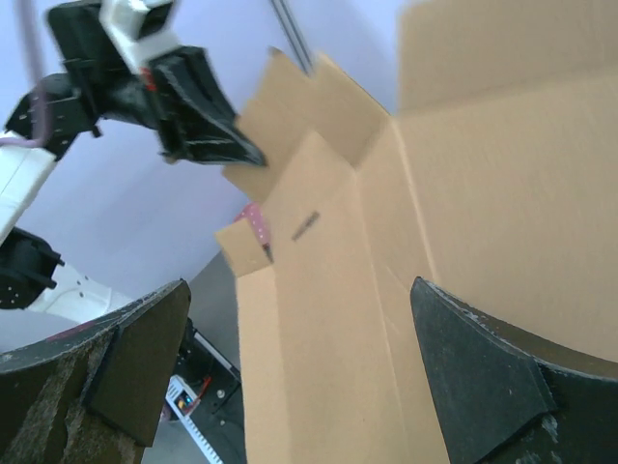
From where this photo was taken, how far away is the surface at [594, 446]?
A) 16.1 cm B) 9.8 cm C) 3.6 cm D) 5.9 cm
D)
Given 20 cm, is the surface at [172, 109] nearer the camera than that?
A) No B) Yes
A)
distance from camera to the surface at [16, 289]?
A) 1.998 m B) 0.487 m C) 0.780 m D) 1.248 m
B)
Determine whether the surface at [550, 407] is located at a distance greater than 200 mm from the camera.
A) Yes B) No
B)
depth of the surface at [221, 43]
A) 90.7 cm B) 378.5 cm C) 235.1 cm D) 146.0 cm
A)
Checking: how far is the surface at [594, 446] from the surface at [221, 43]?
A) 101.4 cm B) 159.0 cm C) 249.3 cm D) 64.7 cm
A)
